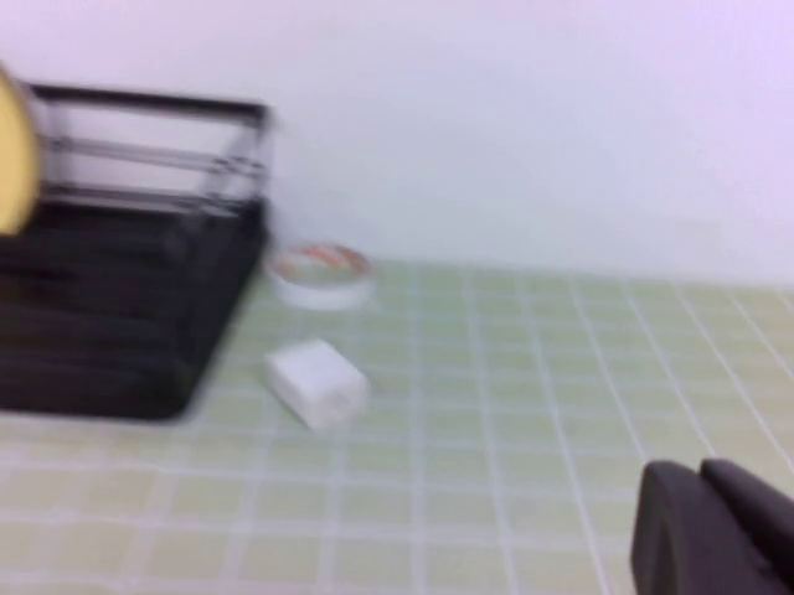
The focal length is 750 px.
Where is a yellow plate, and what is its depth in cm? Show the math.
Pixel: (20, 160)
Opposite edges: (20, 89), (20, 229)
Size in pixels = 229 - 89 = 140 px
Real size ≈ 11.2 cm
Depth = focal length * real size / size in pixels = 750 * 11.2 / 140 = 60.0 cm
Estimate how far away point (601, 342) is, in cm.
59.4
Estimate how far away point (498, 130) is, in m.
0.638
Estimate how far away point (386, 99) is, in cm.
63.2
